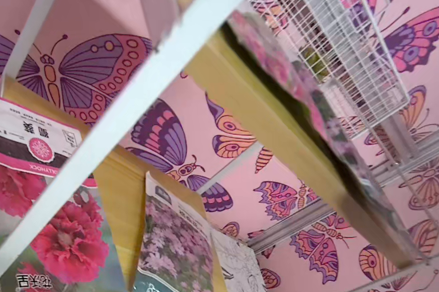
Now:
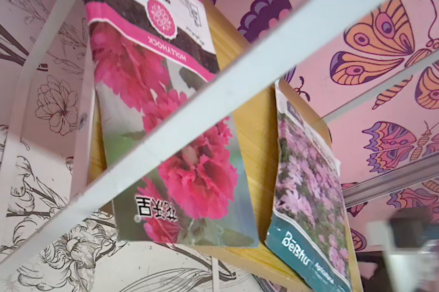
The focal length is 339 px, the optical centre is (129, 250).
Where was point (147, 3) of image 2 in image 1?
[29, 142]
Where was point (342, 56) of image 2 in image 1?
[219, 138]
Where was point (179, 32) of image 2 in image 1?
[56, 155]
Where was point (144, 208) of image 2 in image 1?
[23, 282]
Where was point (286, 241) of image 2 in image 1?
[150, 290]
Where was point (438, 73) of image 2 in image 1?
hidden
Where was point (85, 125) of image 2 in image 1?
out of view
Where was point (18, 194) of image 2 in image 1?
out of view
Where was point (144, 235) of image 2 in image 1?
out of view
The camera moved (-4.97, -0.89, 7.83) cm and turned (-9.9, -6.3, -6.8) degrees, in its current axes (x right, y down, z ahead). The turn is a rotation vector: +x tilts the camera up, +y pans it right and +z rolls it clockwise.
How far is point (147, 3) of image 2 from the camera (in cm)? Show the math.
Match in image 1: (29, 142)
Lens distortion: small, but non-square pixels can throw off triangulation
Depth by eye ≈ 19.4 cm
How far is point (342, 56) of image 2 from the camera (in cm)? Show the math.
Match in image 1: (219, 138)
Lens distortion: small, but non-square pixels can throw off triangulation
Depth by eye ≈ 52.0 cm
